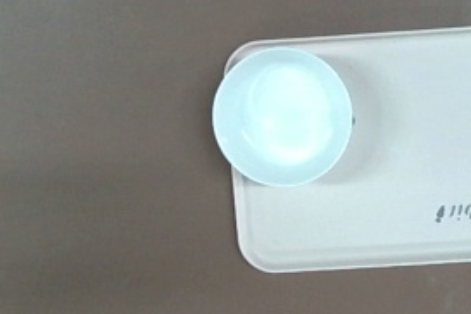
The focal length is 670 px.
Operator: Jaw opening for the bowl? No need to be exact.
Robot: The span of the bowl from edge to edge is 12 centimeters.
Operator: At what distance from the camera does the tray appear? No need to be exact.
Robot: The z-distance from the camera to the tray is 63 centimeters.
